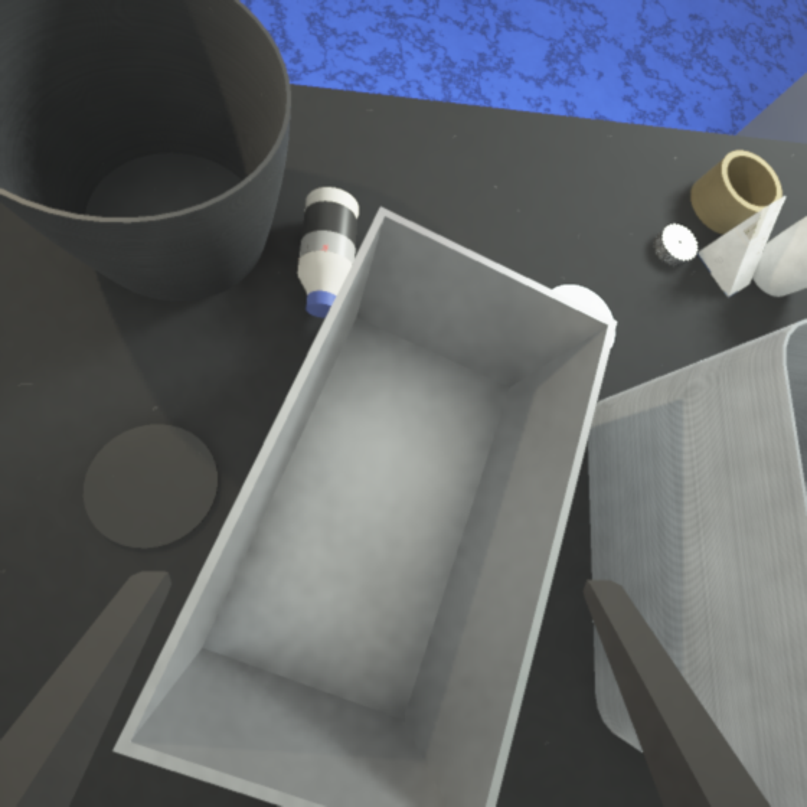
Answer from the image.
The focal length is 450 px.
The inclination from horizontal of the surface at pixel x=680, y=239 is 0 deg.
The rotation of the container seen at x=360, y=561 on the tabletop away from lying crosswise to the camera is 69 deg.
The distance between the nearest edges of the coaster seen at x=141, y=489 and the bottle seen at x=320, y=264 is 15 cm.
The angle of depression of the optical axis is 71 deg.
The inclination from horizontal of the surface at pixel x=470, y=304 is 90 deg.
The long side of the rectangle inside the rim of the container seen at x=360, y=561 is 32 cm.
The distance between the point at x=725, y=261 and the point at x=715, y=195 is 9 cm.
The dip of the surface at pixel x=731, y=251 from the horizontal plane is 90 deg.
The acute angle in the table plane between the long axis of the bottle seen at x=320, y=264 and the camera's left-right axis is 88 deg.
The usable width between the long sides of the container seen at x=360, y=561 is 18 cm.
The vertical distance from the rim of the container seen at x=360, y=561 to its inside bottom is 16 cm.
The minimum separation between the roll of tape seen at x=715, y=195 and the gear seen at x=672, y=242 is 5 cm.
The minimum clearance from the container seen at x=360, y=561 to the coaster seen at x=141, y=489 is 4 cm.
